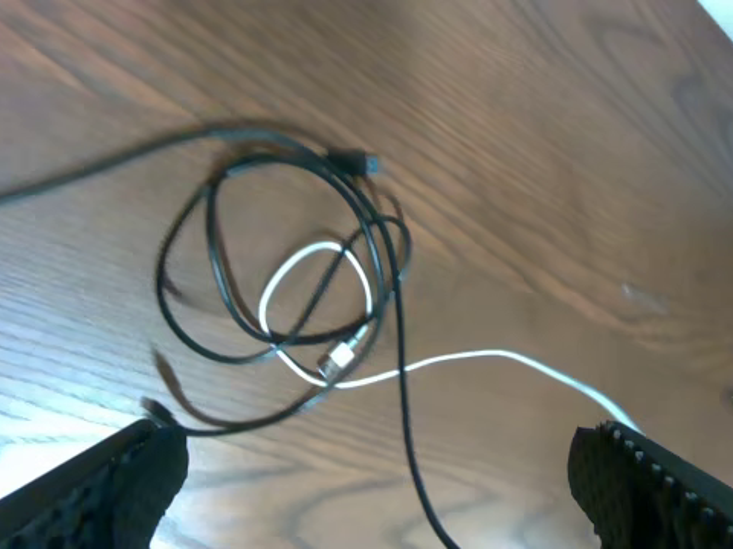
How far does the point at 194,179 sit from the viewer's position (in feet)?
0.983

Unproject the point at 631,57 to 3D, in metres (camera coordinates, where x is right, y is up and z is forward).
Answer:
(0.250, 0.206, 0.458)

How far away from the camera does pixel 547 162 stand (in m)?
0.426

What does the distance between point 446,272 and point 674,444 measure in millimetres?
398

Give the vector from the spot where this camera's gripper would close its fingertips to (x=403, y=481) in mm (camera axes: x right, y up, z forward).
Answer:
(28, -132, 300)

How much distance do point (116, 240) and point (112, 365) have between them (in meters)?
0.073

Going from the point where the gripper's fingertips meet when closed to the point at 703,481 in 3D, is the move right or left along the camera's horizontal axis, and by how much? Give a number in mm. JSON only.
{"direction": "right", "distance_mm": 46}

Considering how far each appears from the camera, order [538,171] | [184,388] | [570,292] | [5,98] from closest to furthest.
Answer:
[5,98] → [184,388] → [538,171] → [570,292]

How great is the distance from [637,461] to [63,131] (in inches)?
11.75

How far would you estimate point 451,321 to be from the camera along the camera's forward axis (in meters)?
0.398

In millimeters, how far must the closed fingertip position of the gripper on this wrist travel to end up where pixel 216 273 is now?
238

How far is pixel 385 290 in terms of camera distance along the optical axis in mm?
367

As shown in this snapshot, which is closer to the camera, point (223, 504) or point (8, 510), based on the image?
point (8, 510)

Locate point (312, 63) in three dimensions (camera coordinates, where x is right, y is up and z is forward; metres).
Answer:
(-0.035, 0.138, 0.324)

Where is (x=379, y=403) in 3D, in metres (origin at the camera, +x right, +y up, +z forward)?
(0.010, -0.098, 0.376)

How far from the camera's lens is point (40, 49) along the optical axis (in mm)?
259

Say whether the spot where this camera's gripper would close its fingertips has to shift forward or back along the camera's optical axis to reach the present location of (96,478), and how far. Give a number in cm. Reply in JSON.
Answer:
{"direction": "back", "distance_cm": 2.1}

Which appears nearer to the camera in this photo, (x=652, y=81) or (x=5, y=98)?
(x=5, y=98)

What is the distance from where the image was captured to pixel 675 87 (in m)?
0.493

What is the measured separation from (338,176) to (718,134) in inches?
18.26

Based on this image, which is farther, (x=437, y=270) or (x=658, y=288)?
(x=658, y=288)

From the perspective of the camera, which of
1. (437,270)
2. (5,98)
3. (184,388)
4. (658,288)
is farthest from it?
(658,288)

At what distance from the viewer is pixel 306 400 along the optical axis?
348 mm

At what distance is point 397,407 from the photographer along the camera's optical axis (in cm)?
38.4

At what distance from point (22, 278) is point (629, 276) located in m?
0.504

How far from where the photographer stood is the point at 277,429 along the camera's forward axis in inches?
13.45

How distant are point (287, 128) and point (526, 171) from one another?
209 millimetres
